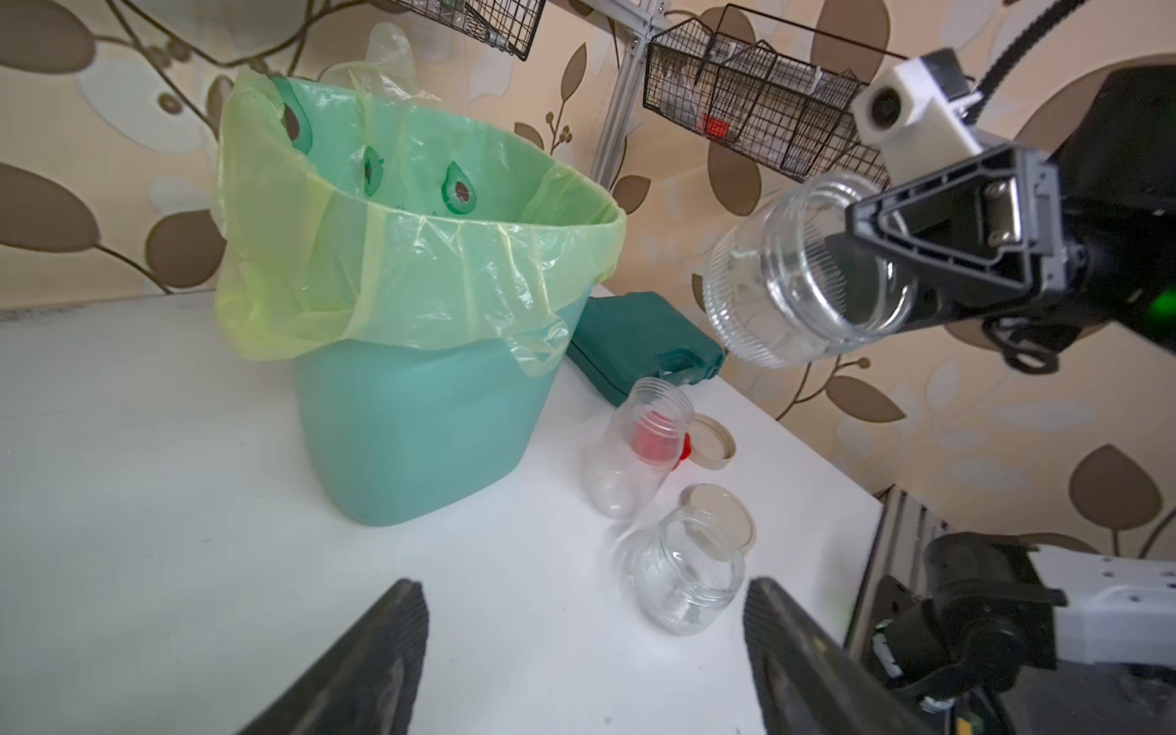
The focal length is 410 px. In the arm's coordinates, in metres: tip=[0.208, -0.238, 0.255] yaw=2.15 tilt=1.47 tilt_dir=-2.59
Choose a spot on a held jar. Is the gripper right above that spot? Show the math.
Held jar: at (763, 286)
Where the gripper would land: below the image
Error right in the image: about 0.073 m
Error up in the image: about 0.132 m
Image right, in the arm's axes = (cos(yaw), sin(yaw)) = (cos(2.15), sin(2.15)) = (-0.547, 0.837)
Image up, in the arm's axes = (-sin(yaw), cos(yaw)) = (-0.837, -0.547)
Move = error right * image right + error up * image up = 0.073 * (-0.547, 0.837) + 0.132 * (-0.837, -0.547) = (-0.150, -0.011) m
Goal = tip + move = (0.208, -0.238) + (-0.150, -0.011) = (0.058, -0.249) m
Length of the move = sqrt((-0.150)^2 + (-0.011)^2) = 0.150 m
Lined up (within 0.02 m)? 0.150 >= 0.02, so no
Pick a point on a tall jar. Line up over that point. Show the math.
Tall jar: at (636, 458)
Where the gripper would land: below the image
Error right in the image: about 0.101 m
Error up in the image: about 0.223 m
Image right, in the arm's axes = (cos(yaw), sin(yaw)) = (cos(2.15), sin(2.15)) = (-0.547, 0.837)
Image up, in the arm's axes = (-sin(yaw), cos(yaw)) = (-0.837, -0.547)
Move = error right * image right + error up * image up = 0.101 * (-0.547, 0.837) + 0.223 * (-0.837, -0.547) = (-0.242, -0.037) m
Goal = tip + move = (0.208, -0.238) + (-0.242, -0.037) = (-0.034, -0.275) m
Length of the move = sqrt((-0.242)^2 + (-0.037)^2) = 0.245 m
Lined up already (within 0.02 m)? 0.245 >= 0.02, so no
